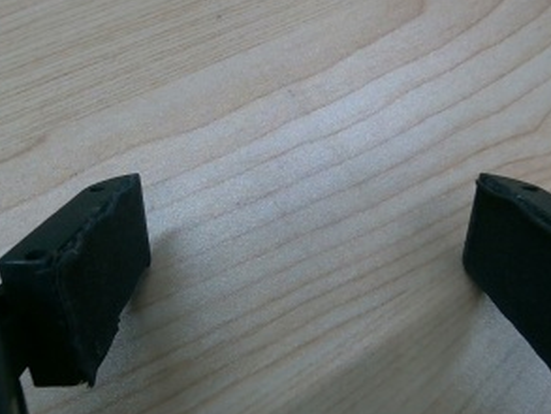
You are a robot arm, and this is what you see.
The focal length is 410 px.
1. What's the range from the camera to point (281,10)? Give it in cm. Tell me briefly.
Relative to the camera, point (281,10) sits at a depth of 13.9 centimetres.
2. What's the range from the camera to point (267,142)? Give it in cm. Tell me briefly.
Relative to the camera, point (267,142) sits at a depth of 11.8 centimetres.
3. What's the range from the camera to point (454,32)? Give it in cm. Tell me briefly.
Relative to the camera, point (454,32) sits at a depth of 13.6 centimetres.
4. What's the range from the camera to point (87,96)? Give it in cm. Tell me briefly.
Relative to the camera, point (87,96) sits at a depth of 12.5 centimetres.
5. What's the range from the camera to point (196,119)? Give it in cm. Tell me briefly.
Relative to the camera, point (196,119) sits at a depth of 12.2 centimetres.
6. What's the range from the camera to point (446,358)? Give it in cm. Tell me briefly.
Relative to the camera, point (446,358) sits at a depth of 9.5 centimetres.
